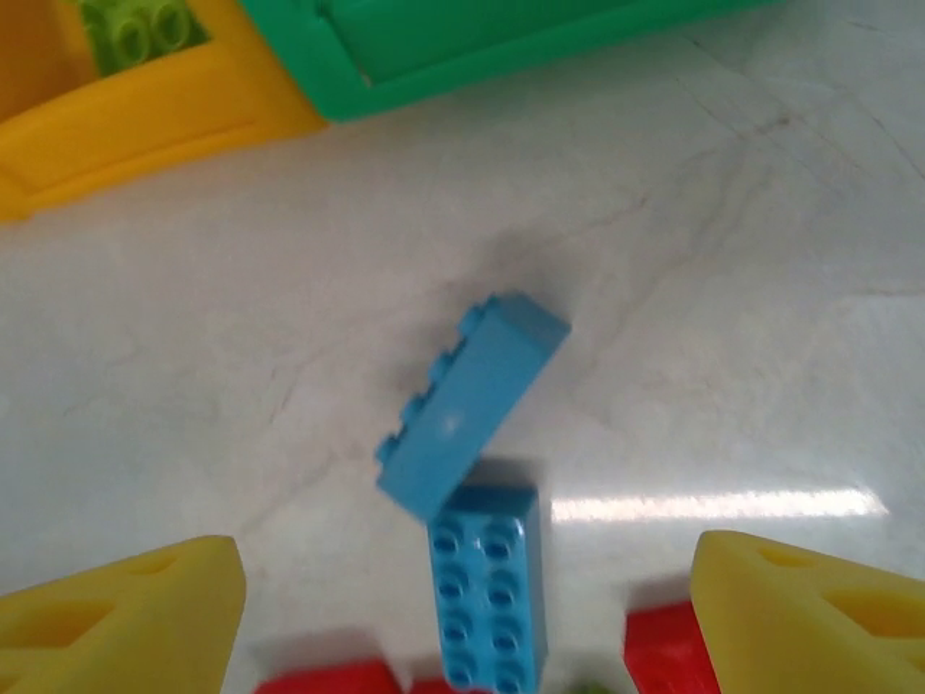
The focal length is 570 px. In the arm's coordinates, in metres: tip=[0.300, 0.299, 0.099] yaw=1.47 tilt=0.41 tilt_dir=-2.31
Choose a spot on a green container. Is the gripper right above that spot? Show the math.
Green container: at (477, 65)
Where the gripper would land: (557, 406)
Gap right in the image ≈ -0.014 m
Gap up in the image ≈ 0.089 m
Image right, in the arm's axes = (cos(yaw), sin(yaw)) = (cos(1.47), sin(1.47)) = (0.101, 0.995)
Image up, in the arm's axes = (-sin(yaw), cos(yaw)) = (-0.995, 0.101)
Move = gap right × image right + gap up × image up = -0.014 × (0.101, 0.995) + 0.089 × (-0.995, 0.101) = (-0.090, -0.005) m
New position = tip + move = (0.300, 0.299) + (-0.090, -0.005) = (0.210, 0.294) m
Length of the move = √((-0.090)² + (-0.005)²) = 0.090 m
Lined up (within 0.02 m)? 0.090 ≥ 0.02, so no
